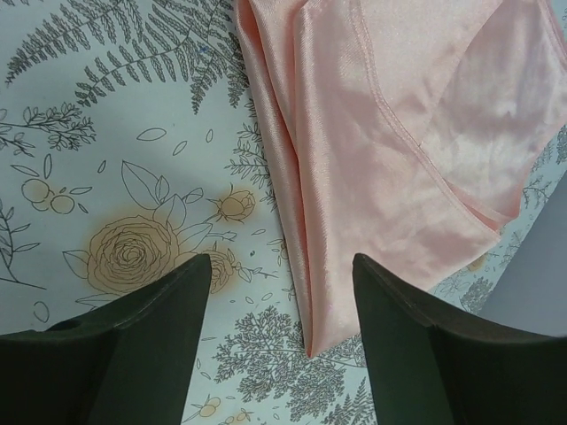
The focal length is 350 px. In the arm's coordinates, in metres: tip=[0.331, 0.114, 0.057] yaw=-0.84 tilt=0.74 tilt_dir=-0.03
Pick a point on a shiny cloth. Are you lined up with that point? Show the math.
Shiny cloth: at (410, 112)
Spot straight below the gripper: (234, 225)
Gap right in the picture ~ 0.125 m
Gap up in the picture ~ 0.054 m
Picture right, in the arm's axes = (cos(yaw), sin(yaw)) = (cos(-0.84), sin(-0.84)) = (0.667, -0.745)
Picture up, in the arm's axes = (-sin(yaw), cos(yaw)) = (0.745, 0.667)
Move = gap right * picture right + gap up * picture up = 0.125 * (0.667, -0.745) + 0.054 * (0.745, 0.667) = (0.124, -0.057) m
Goal = tip + move = (0.331, 0.114) + (0.124, -0.057) = (0.455, 0.057) m
Distance to move = sqrt(0.124**2 + (-0.057)**2) = 0.136 m
Lined up (within 0.02 m)? 0.136 >= 0.02, so no
